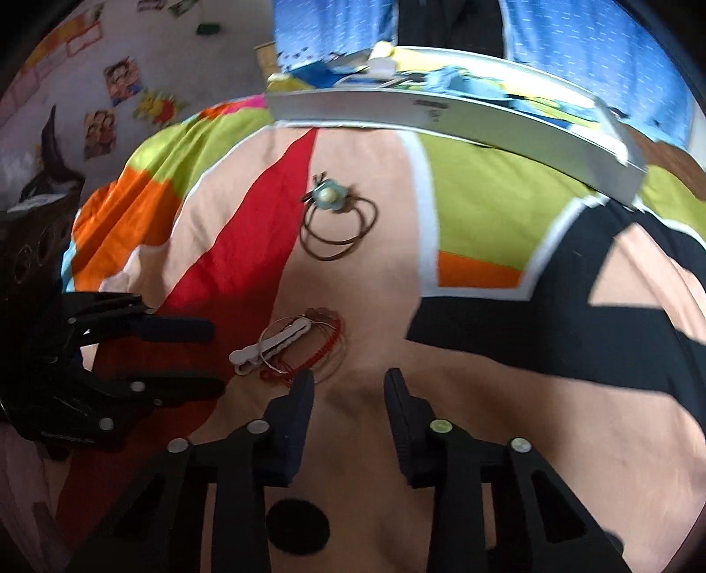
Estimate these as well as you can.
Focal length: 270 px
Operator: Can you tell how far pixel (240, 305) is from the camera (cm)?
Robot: 19.5 centimetres
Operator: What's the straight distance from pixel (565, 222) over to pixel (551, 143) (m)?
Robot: 0.055 metres
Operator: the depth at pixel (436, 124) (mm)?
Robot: 157 millimetres
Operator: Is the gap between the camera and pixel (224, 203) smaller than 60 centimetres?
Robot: yes
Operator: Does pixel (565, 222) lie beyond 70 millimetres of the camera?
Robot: yes
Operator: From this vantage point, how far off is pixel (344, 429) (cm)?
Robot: 12.9 centimetres
